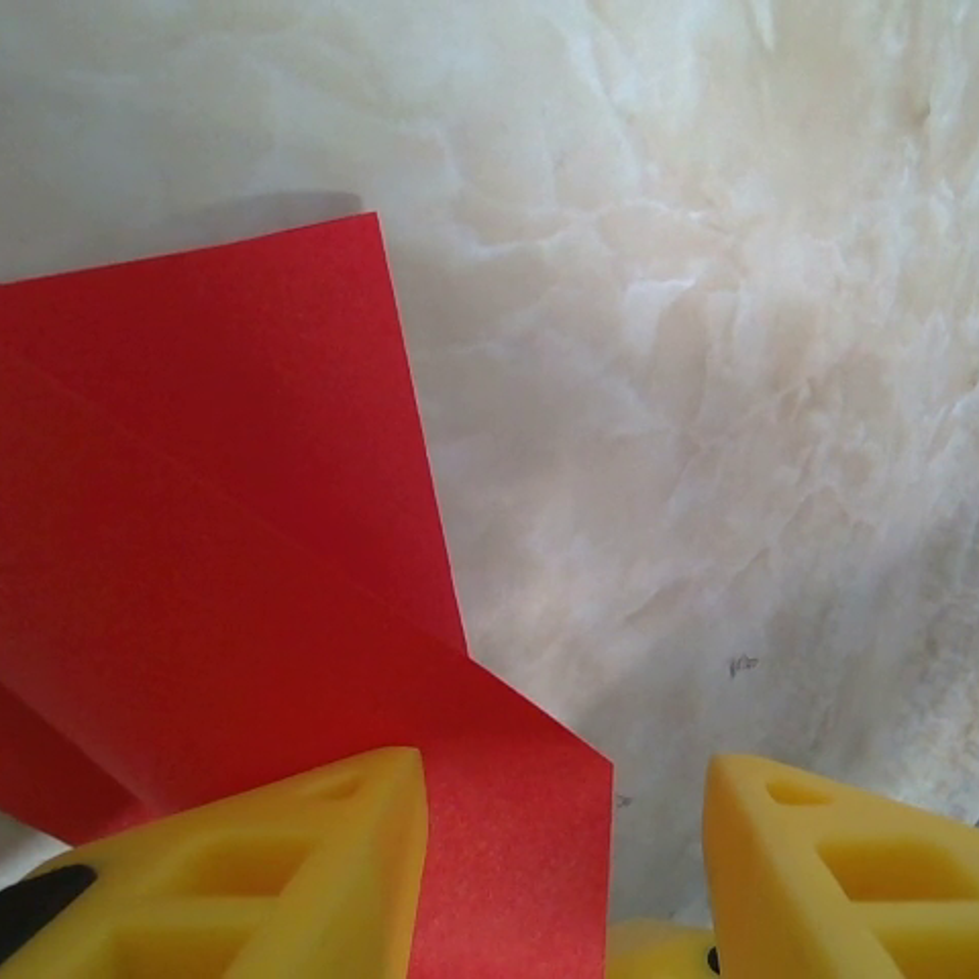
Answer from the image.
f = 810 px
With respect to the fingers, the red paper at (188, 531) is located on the left.
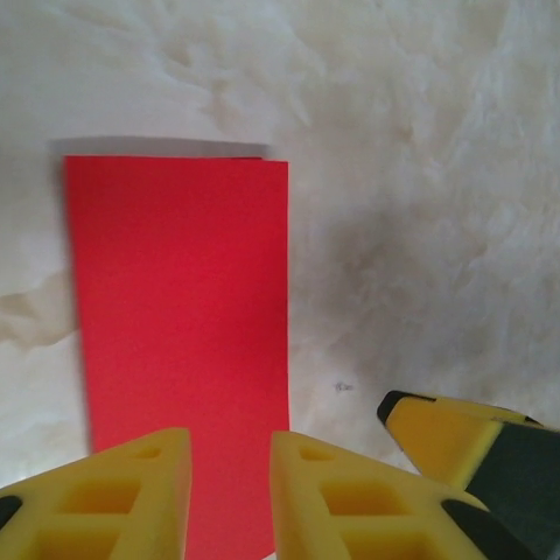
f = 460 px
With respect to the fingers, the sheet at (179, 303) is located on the left.
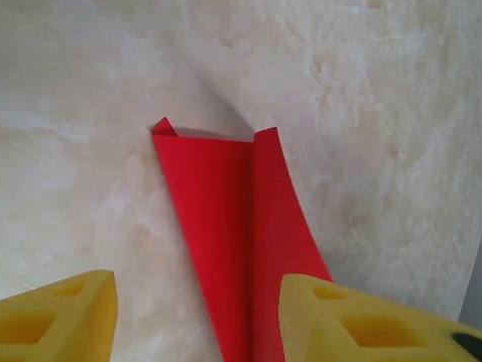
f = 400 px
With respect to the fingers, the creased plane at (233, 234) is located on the right.
